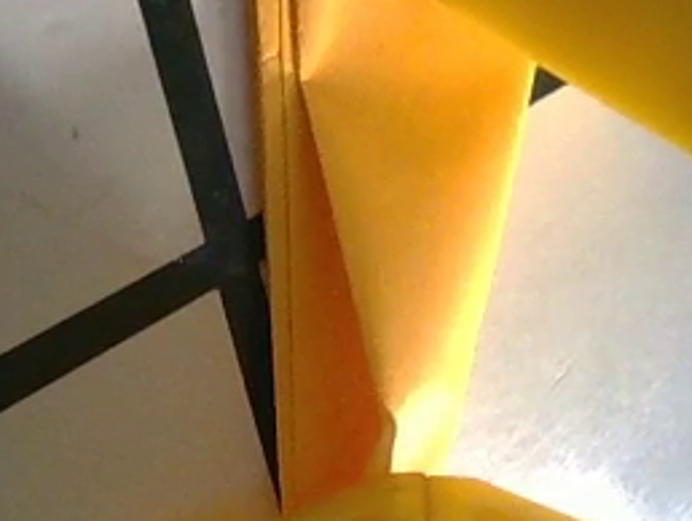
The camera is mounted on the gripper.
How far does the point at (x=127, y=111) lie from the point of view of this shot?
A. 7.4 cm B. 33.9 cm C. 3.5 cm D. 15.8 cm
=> A
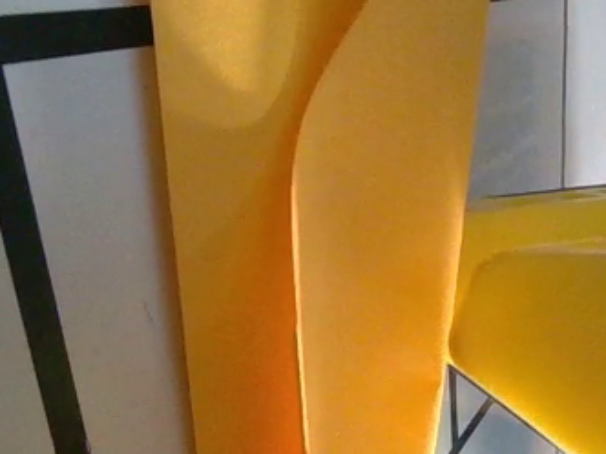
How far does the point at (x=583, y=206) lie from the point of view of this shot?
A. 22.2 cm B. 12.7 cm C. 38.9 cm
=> B
